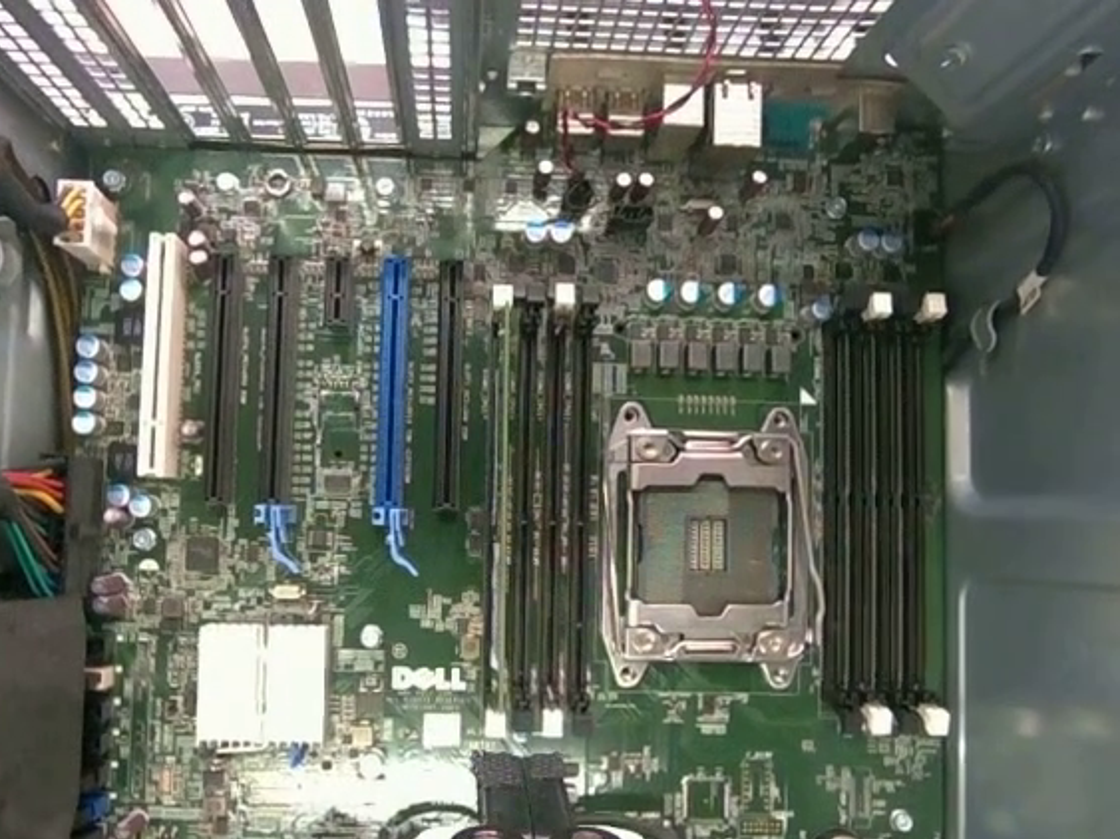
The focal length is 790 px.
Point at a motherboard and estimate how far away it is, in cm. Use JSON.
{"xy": [534, 446], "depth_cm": 28.9}
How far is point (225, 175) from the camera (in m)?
0.29
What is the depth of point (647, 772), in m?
0.29
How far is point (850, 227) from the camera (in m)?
0.30
